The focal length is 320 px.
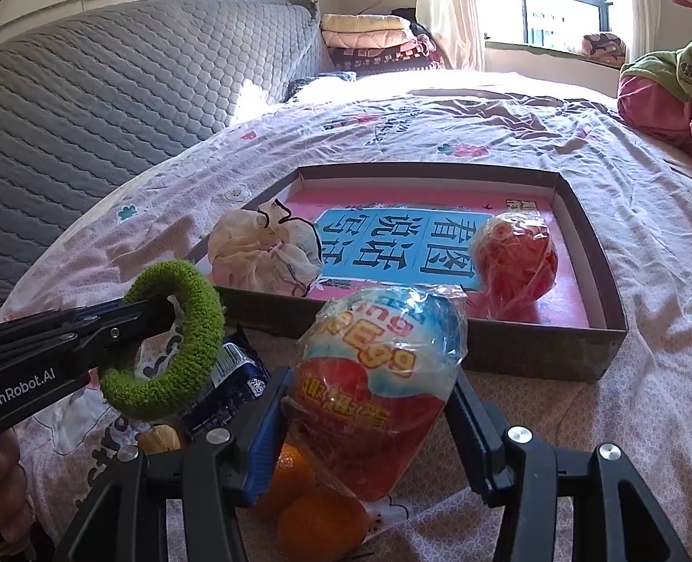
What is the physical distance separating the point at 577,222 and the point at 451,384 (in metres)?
0.208

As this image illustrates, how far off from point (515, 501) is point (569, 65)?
309.2cm

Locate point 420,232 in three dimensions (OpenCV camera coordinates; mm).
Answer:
(61, -40, 261)

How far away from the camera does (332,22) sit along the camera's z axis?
1.455 m

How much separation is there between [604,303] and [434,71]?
1.597m

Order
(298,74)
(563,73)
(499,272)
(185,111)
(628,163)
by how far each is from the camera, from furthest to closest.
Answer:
(563,73), (298,74), (185,111), (628,163), (499,272)

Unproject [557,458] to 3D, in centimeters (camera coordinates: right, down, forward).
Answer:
(5.4, 4.6, 6.1)

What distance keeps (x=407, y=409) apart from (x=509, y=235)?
0.113 metres

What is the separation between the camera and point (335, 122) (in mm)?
604

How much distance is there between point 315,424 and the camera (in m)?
0.085

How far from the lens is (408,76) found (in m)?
1.173

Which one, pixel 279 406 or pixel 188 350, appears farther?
pixel 188 350

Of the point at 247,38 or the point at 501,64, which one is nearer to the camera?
the point at 247,38

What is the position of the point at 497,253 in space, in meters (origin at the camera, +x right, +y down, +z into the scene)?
(0.078, -0.014, 0.154)

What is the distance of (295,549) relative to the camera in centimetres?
9.1

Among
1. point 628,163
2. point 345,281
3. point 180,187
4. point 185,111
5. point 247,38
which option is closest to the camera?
point 345,281

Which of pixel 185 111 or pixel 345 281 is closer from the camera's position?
pixel 345 281

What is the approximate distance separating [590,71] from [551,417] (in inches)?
121.47

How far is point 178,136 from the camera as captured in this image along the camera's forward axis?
0.777 meters

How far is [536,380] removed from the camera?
140 mm

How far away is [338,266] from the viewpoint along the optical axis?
0.242m

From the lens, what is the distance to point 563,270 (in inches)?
7.46

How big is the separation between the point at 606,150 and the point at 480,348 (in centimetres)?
50.3
